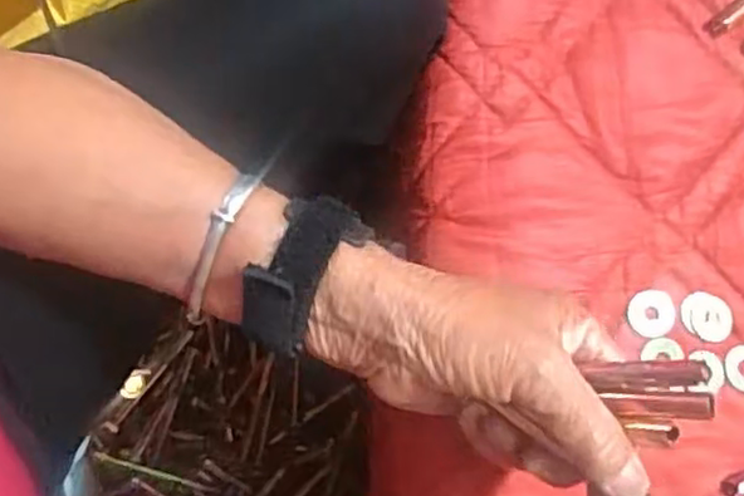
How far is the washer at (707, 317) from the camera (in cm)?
39.7
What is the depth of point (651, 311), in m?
0.389
